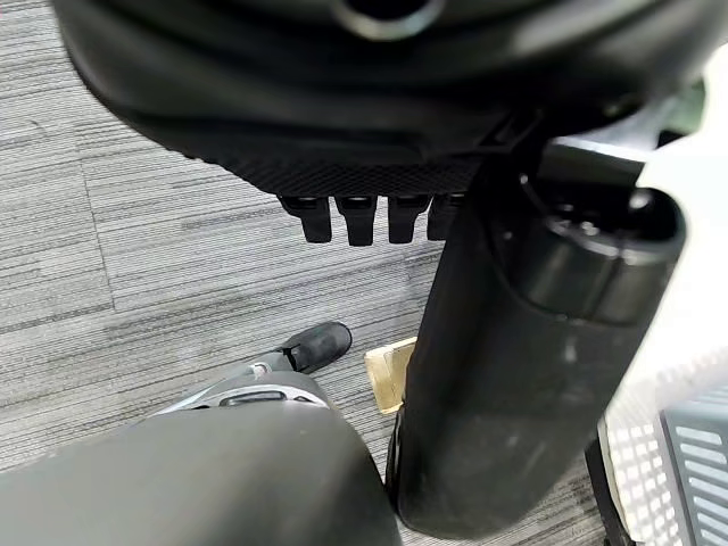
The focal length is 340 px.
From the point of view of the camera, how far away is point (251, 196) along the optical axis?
0.586 m

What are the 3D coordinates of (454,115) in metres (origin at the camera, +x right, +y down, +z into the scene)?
(0.010, -0.023, 0.048)

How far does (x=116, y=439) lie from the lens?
4.51 inches

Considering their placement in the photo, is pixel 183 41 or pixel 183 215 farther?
pixel 183 215

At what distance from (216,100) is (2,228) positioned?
0.735 meters

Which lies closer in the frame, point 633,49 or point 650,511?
point 633,49

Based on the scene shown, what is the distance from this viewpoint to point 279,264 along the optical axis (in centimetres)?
58.0

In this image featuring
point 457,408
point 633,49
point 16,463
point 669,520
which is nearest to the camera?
point 633,49

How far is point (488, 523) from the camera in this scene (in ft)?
0.258

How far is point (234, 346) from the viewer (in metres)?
0.553

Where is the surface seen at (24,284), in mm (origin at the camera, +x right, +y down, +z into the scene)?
(-541, 0, 520)

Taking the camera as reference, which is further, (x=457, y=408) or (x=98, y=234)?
(x=98, y=234)

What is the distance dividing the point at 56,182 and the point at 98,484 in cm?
65.8

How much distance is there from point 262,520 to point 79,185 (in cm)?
67.9

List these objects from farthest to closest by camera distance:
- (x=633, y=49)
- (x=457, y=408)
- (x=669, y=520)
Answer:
1. (x=669, y=520)
2. (x=457, y=408)
3. (x=633, y=49)

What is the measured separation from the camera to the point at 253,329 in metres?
0.561

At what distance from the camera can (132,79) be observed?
0.046 meters

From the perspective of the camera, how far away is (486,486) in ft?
0.234

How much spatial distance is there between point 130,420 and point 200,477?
56.3cm

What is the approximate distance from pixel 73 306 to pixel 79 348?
0.213 feet

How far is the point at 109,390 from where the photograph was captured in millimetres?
522

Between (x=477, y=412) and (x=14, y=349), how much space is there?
2.378ft

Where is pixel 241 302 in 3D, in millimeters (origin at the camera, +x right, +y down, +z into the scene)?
(-227, 27, 563)
